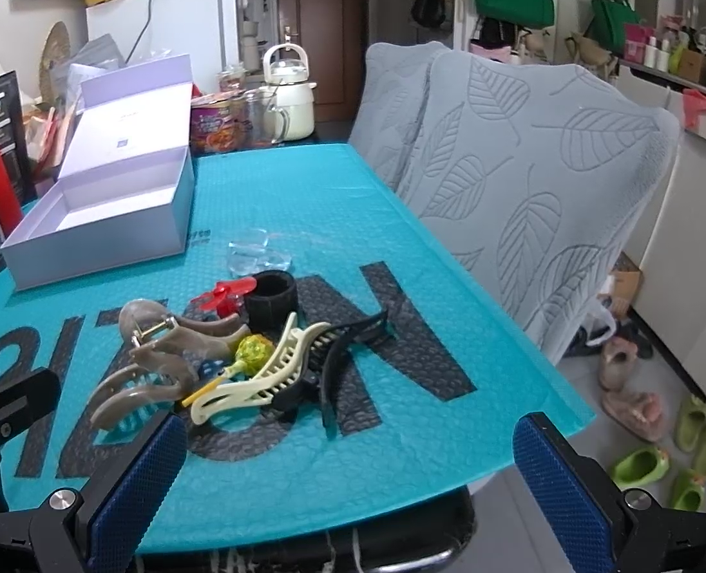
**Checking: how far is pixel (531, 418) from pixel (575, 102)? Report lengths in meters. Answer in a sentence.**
The straight-line distance between pixel (531, 418) and pixel (575, 102) is 0.460 m.

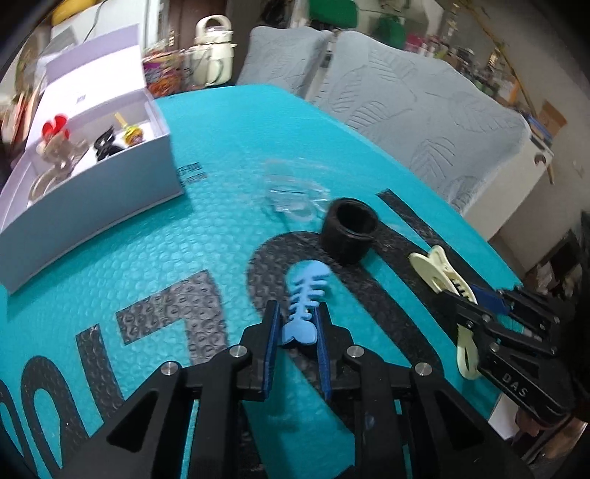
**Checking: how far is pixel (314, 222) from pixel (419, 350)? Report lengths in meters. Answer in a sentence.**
The straight-line distance between pixel (314, 222) and pixel (419, 350) is 0.125 m.

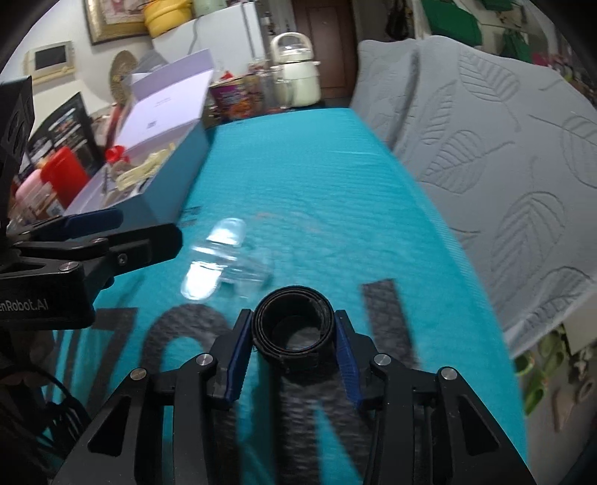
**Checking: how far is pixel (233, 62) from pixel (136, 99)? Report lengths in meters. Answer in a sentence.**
The straight-line distance between pixel (233, 62) and pixel (136, 99) is 0.454 m.

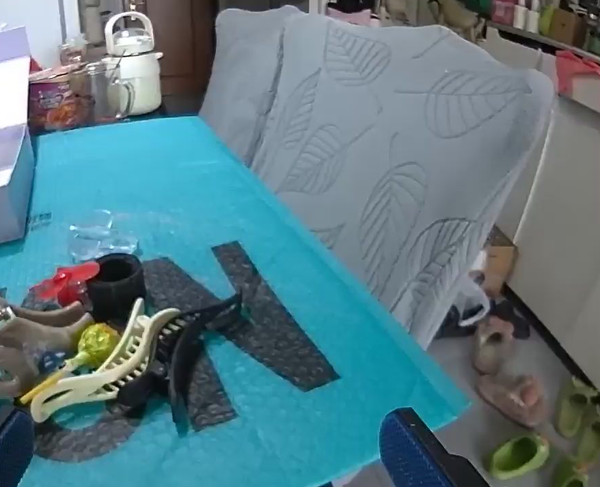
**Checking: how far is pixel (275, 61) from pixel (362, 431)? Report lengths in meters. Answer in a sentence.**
The straight-line distance between pixel (275, 61) and pixel (362, 431) is 0.757 m.

